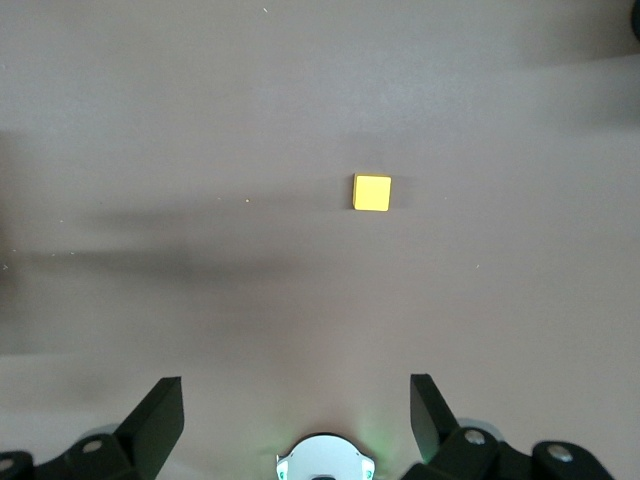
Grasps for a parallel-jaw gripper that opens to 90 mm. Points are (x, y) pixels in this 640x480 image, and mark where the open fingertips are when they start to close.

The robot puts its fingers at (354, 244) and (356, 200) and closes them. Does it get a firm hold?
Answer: No

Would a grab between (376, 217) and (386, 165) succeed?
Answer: Yes

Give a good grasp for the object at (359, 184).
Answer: [[346, 188], [393, 192]]

